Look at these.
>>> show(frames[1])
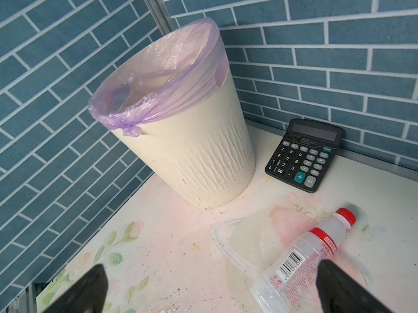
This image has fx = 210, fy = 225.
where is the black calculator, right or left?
right
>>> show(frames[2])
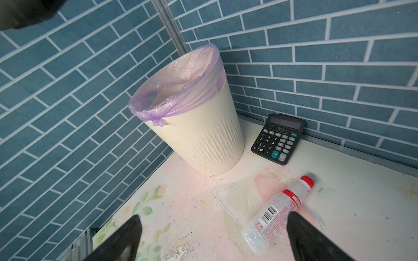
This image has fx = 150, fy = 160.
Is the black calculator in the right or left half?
right
